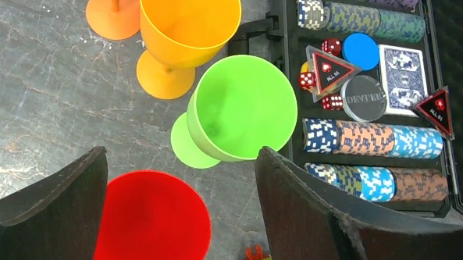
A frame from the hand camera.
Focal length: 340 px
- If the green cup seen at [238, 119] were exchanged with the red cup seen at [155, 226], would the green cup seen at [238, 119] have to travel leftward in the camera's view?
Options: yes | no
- yes
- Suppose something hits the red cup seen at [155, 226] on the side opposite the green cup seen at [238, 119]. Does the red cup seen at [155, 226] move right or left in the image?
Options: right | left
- right
